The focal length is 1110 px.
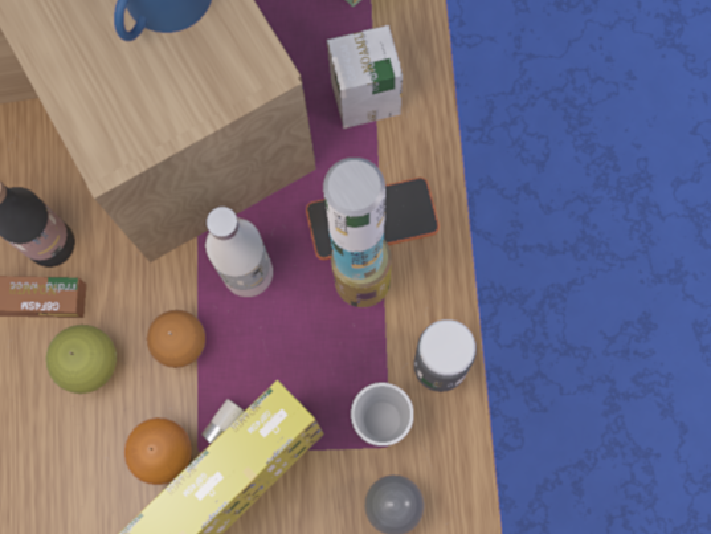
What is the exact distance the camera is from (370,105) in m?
1.317

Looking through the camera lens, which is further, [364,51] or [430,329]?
[364,51]

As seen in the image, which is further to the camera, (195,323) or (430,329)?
(195,323)

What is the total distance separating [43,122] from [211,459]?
53.1 centimetres

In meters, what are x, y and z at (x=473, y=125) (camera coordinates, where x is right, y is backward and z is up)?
(0.248, -2.327, 0.298)

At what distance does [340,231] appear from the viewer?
100.7 cm

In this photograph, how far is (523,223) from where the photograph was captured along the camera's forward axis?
2277 mm

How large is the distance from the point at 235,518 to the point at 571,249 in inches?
47.78

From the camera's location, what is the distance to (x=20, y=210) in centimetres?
117.7

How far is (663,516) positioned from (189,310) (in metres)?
1.214

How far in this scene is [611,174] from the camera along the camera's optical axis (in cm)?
229.7

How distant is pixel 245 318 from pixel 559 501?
1.058 m

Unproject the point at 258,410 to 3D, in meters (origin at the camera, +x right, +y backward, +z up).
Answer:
(-0.096, -1.104, -0.143)

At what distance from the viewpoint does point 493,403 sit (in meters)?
2.195

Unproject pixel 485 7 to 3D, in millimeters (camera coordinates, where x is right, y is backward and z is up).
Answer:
(281, -2387, 561)

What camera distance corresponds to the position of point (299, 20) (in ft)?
4.609

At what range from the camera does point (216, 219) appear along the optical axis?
1107 millimetres

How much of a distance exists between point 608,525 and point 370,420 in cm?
102.4

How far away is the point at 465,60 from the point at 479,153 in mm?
210

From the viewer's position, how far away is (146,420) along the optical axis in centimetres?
124.7
